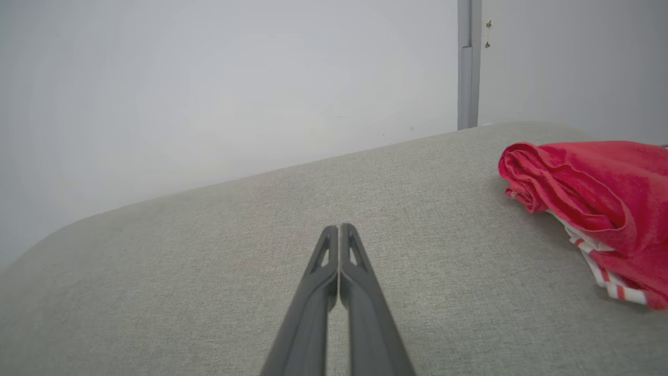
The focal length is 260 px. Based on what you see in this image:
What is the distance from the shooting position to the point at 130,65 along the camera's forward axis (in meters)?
0.528

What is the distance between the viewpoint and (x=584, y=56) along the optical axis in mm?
552

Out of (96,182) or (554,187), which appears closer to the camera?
(554,187)

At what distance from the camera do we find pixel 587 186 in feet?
0.630

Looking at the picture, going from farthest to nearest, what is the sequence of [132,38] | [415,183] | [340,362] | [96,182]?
[96,182] > [132,38] > [415,183] > [340,362]

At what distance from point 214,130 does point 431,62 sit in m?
0.514

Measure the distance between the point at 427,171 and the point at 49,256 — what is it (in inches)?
26.92

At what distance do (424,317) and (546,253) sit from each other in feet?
0.380

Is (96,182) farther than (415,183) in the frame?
Yes

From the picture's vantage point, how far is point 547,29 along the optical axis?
1.721 ft

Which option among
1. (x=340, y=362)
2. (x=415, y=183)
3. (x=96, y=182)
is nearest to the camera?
(x=340, y=362)

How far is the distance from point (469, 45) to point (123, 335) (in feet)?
2.395

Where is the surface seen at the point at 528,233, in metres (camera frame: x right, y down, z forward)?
(0.173, 0.041, 0.224)

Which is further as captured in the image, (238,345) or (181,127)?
(181,127)

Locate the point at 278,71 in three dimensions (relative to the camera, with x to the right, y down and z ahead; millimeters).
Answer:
(-117, -246, 548)

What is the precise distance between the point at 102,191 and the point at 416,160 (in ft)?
2.695

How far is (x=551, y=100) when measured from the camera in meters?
0.607

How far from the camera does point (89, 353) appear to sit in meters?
0.240

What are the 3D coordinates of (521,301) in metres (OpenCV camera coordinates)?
(0.136, 0.082, 0.182)

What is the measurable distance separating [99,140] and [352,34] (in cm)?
64.8

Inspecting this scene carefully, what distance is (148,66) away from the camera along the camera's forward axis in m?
0.532

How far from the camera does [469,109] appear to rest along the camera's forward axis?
60.5 centimetres

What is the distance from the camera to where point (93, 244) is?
0.425m
